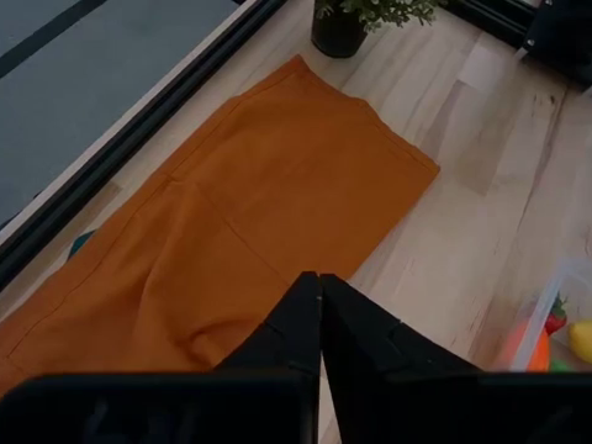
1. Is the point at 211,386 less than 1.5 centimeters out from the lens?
No.
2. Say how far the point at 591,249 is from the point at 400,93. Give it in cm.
28.7 centimeters.
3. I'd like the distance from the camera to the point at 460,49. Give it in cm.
56.4 centimeters.
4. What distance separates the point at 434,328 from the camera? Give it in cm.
38.9 centimeters.
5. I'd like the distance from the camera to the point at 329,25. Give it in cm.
46.5 centimeters.
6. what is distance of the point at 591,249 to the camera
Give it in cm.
46.4 centimeters.
